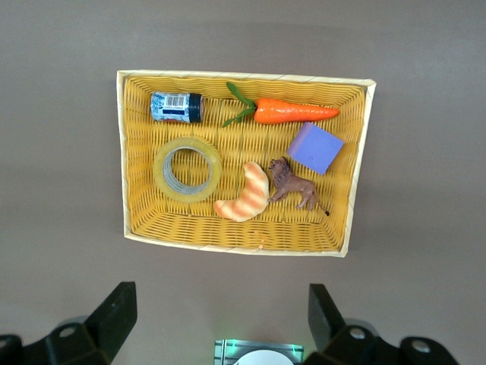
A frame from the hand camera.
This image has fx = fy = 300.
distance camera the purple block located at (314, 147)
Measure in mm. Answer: I'd say 456 mm.
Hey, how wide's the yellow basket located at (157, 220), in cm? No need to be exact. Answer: Probably around 38 cm.
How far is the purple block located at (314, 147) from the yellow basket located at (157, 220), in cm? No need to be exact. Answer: About 31 cm, straight-line.
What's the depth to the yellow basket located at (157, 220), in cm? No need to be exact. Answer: The depth is 54 cm.
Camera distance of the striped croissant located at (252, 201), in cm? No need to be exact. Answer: About 50 cm.
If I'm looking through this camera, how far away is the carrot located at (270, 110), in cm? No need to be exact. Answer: Somewhere near 47 cm.
